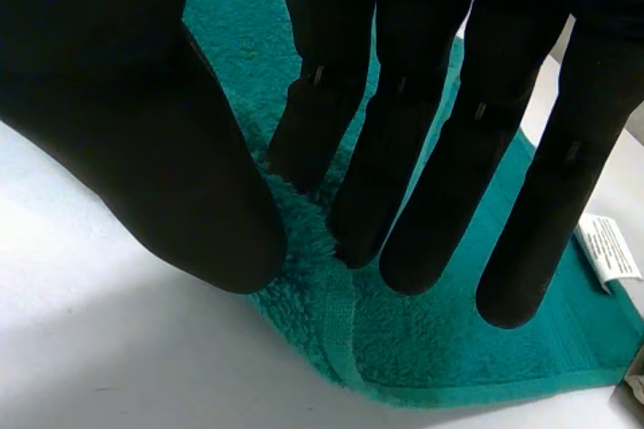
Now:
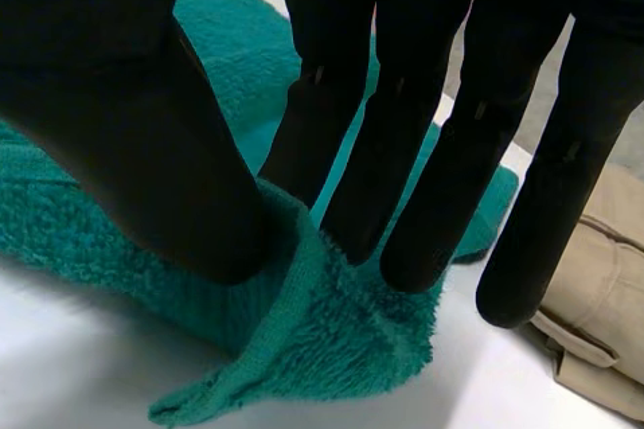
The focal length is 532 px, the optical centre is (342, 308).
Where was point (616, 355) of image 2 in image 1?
out of view
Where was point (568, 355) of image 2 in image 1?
out of view
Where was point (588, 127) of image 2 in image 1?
on the gripper
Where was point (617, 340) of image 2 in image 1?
out of view
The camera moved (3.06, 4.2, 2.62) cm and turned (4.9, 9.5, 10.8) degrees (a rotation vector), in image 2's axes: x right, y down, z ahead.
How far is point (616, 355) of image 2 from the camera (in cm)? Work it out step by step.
Match in image 1: out of view, so can't triangulate
Estimated depth ≈ 21.0 cm
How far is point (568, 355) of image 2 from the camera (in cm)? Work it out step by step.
Match in image 1: out of view, so can't triangulate
Estimated depth ≈ 21.9 cm
